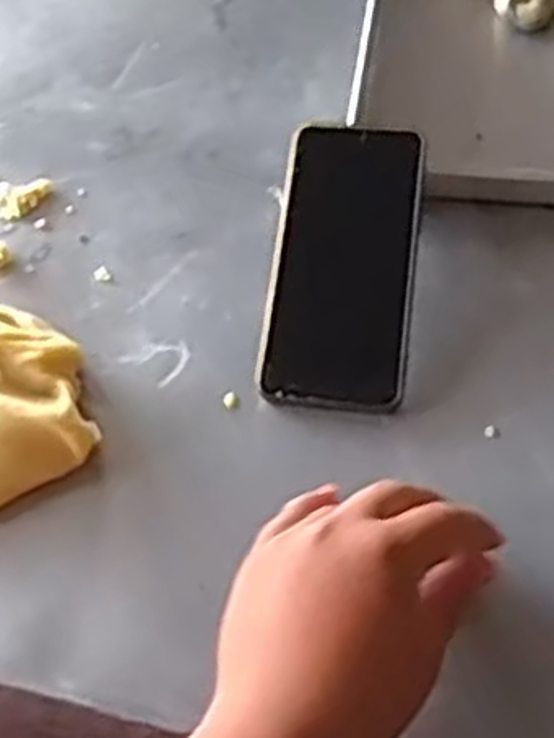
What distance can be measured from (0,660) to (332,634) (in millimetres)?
173

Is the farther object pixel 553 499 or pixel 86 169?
pixel 86 169

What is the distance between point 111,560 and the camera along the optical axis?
536 mm

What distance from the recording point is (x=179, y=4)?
0.77m

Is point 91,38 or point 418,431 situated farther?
point 91,38

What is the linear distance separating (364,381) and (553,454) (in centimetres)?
10.0

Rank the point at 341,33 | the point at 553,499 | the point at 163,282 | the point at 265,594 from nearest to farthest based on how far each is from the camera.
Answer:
the point at 265,594
the point at 553,499
the point at 163,282
the point at 341,33

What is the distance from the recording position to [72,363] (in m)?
0.58

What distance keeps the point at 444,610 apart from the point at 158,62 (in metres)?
0.44

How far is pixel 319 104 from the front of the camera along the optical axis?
2.286 feet

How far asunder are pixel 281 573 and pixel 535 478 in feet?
0.52

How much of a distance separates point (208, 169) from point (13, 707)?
334 millimetres

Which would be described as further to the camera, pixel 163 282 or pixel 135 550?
pixel 163 282

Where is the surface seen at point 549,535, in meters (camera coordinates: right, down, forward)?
(0.129, 0.078, 0.526)

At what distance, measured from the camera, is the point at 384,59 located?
0.71m

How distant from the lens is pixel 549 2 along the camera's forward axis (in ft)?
2.32

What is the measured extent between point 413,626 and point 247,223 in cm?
29.0

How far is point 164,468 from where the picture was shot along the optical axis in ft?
1.84

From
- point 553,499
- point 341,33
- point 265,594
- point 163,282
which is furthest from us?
point 341,33

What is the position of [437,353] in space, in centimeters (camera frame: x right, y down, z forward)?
(8.5, -0.9, 57.6)

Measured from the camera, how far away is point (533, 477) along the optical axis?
0.54 metres

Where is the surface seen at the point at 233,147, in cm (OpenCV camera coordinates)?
(-2.8, -14.2, 68.1)

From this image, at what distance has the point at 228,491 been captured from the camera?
55.2cm
